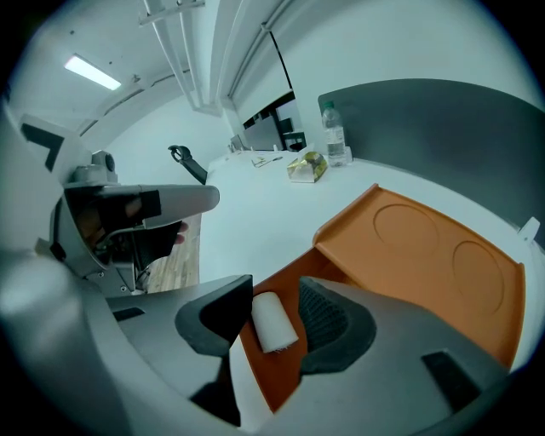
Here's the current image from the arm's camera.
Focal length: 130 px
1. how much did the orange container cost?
can't tell from the photo
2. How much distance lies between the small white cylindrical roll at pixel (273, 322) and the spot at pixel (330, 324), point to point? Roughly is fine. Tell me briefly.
About 8 cm.
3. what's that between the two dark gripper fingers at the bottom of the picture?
it's a small white cylinder sitting in the orange container.
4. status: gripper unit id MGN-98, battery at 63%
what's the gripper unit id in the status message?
the gripper unit id is MGN-98.
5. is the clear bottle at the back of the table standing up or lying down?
standing upright
